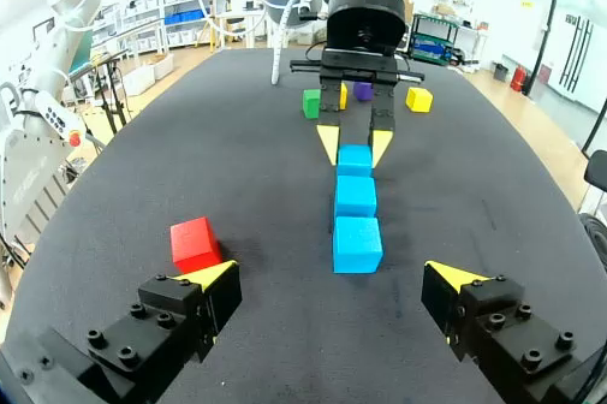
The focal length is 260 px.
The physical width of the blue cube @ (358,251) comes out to three centimetres.
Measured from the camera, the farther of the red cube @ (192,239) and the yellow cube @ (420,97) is the yellow cube.
